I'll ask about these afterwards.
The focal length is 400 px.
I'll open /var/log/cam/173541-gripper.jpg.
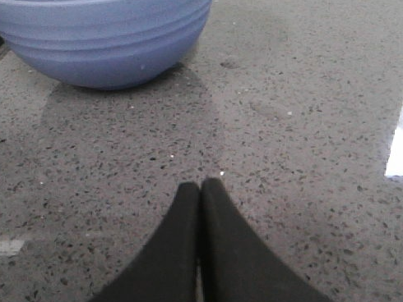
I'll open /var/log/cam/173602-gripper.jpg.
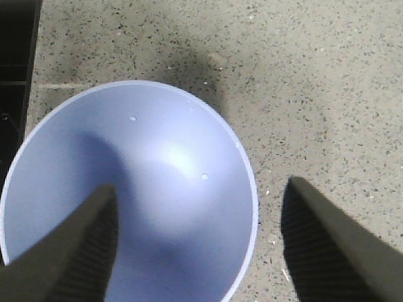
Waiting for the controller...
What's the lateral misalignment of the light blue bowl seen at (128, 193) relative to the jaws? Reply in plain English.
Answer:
The horizontal offset in the image from the tool tip to the light blue bowl seen at (128, 193) is 5.2 cm to the left.
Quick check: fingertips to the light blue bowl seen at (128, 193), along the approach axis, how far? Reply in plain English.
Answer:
In the pointing direction, the distance still to close between the jaws and the light blue bowl seen at (128, 193) is 15.3 cm.
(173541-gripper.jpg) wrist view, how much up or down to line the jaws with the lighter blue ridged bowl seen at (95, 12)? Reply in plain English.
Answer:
Seen from the wrist camera, the lighter blue ridged bowl seen at (95, 12) sits off the gripper axis vertically, at 4.3 cm up.
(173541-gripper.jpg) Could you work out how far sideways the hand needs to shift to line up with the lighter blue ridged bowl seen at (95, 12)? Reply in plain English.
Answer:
The arm's lateral step to align the jaws with the lighter blue ridged bowl seen at (95, 12) is 5.0 cm to the left.
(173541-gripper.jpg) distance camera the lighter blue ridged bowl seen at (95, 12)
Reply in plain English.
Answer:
The lighter blue ridged bowl seen at (95, 12) sits 19.4 cm from the camera.
